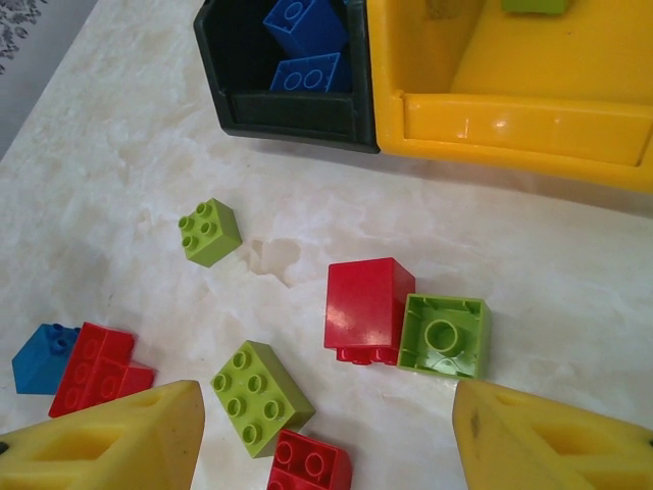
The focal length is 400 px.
(1) Working right-to-left across the frame, which of the red brick at pixel (367, 306) and the lime six-stud brick at pixel (260, 396) gets handled last, the lime six-stud brick at pixel (260, 396) or the red brick at pixel (367, 306)?
Solution: The lime six-stud brick.
(2) Claim one: the lime six-stud brick at pixel (260, 396) sits left of the red brick at pixel (367, 306). Claim two: the lime six-stud brick at pixel (260, 396) sits right of the red brick at pixel (367, 306). Which claim is true, the second claim or the first claim?
Solution: The first claim.
